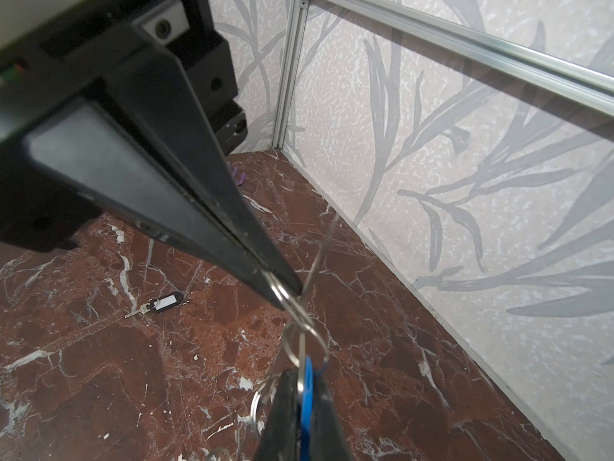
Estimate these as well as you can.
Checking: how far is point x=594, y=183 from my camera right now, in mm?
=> 346
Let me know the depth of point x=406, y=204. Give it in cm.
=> 56.5
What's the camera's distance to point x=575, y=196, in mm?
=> 362
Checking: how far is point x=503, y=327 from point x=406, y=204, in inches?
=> 10.6
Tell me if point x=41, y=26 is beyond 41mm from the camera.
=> Yep.
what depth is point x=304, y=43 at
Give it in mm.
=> 691
